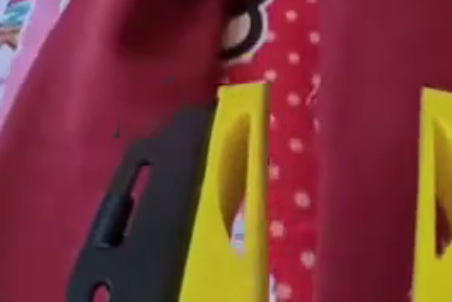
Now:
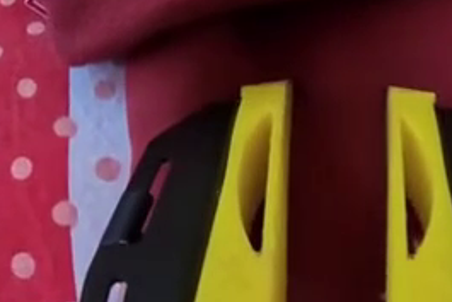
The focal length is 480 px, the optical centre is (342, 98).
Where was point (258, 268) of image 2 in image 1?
moved
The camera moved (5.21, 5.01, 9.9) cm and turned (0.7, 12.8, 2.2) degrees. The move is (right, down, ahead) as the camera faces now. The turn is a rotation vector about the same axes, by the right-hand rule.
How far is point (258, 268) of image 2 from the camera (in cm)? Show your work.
In image 1: it moved, so can't triangulate
Estimated depth ≈ 7.7 cm
